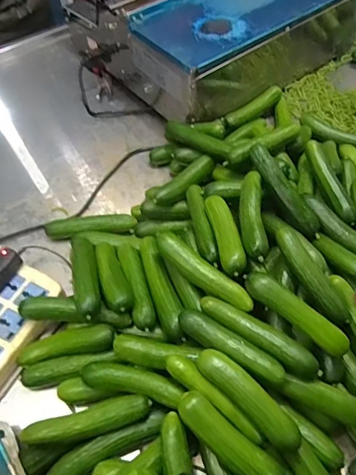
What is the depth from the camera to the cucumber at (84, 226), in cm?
62.5
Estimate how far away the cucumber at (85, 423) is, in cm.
43.8
